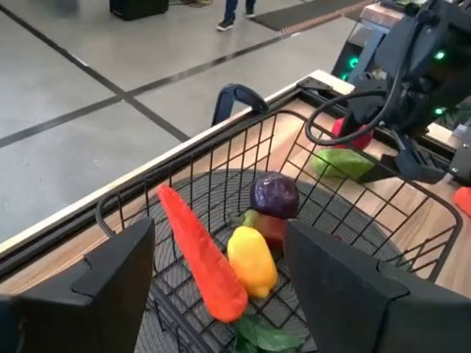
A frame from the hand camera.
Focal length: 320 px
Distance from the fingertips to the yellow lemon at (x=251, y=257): 0.232 m.
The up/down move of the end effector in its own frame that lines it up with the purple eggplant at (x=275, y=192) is 0.094 m down.
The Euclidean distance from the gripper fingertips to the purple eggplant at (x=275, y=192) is 0.297 m.
